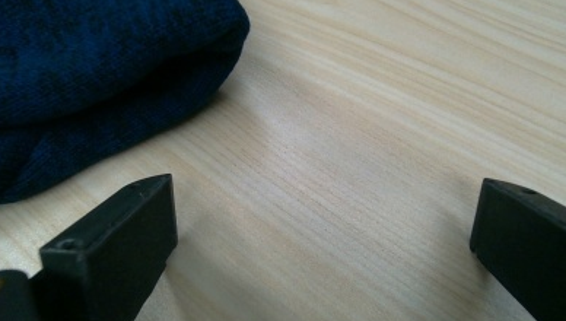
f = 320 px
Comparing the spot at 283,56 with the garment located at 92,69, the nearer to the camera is the garment located at 92,69.
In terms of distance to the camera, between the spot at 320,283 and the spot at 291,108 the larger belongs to the spot at 291,108.
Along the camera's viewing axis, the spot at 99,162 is 115 millimeters out.
